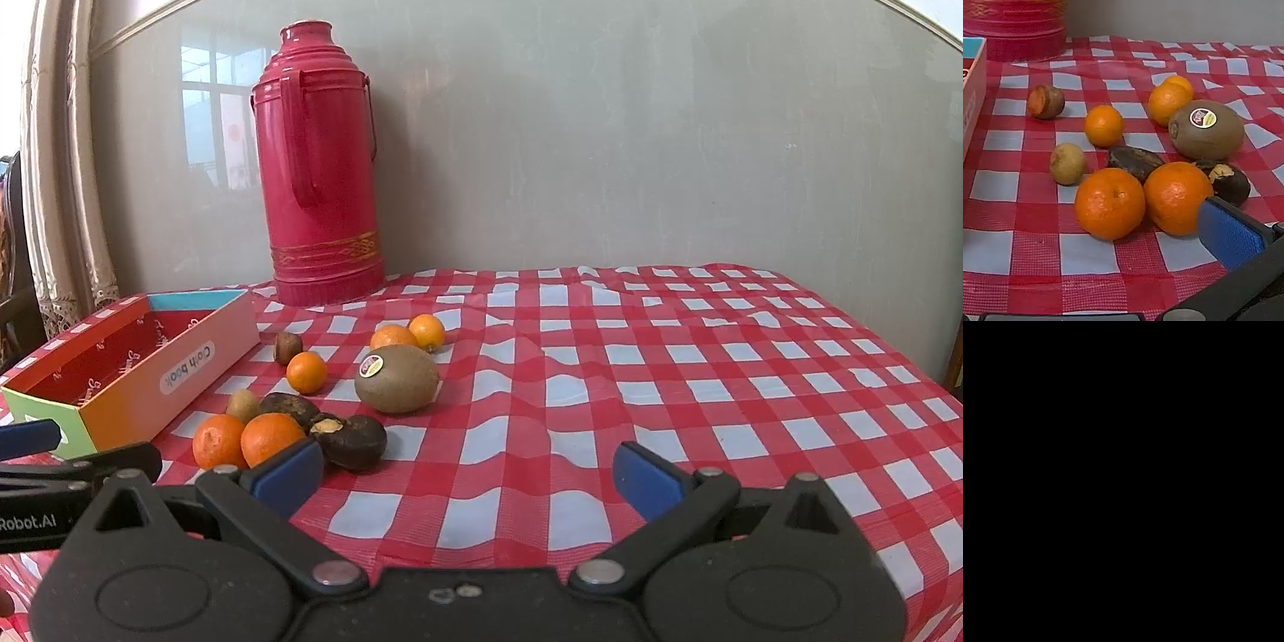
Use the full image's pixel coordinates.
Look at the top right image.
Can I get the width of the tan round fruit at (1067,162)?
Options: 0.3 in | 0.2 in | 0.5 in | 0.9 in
0.9 in
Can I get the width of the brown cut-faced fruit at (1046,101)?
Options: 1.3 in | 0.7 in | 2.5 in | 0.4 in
1.3 in
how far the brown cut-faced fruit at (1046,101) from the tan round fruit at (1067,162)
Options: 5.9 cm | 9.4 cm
9.4 cm
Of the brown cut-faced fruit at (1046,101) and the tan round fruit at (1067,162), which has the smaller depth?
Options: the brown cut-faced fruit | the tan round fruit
the tan round fruit
